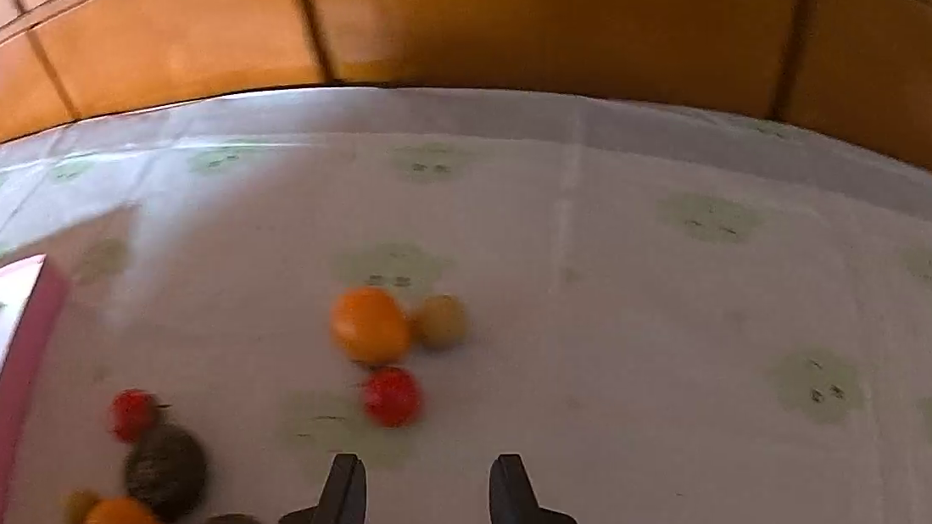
I'm curious how wide the red fruit near (392,396) is.
Answer: 25 millimetres
Give your best guess for how wide the tan fruit near (440,320) is.
A. 26 millimetres B. 15 millimetres C. 44 millimetres
Answer: A
Measure the straight-line distance from the tan fruit near (440,320) to the box near (6,417).
A. 648 millimetres B. 163 millimetres C. 409 millimetres D. 259 millimetres
Answer: D
